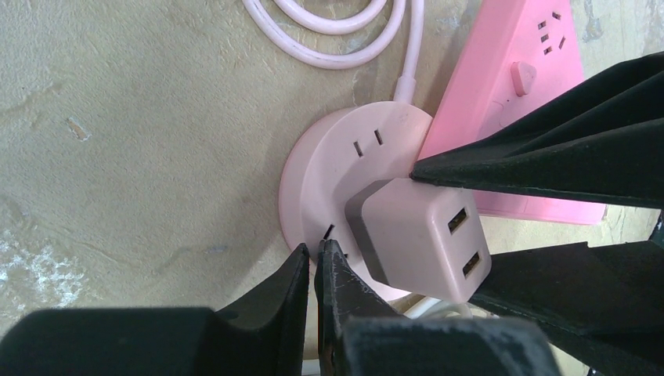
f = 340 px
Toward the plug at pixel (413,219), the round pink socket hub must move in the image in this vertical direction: down.
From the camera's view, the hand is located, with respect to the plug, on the left.
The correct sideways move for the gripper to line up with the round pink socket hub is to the right.
